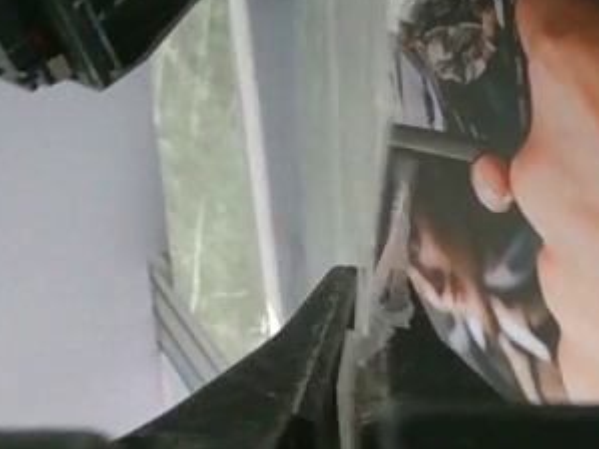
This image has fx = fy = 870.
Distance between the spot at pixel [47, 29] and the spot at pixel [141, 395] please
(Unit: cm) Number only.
40.0

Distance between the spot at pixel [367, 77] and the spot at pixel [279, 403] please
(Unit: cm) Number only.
20.4

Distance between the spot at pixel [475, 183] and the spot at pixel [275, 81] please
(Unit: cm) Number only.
13.1

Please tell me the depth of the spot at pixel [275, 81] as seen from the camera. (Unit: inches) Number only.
13.6

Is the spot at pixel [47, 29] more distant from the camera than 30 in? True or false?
false

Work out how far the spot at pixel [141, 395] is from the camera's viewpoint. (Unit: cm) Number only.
66.0

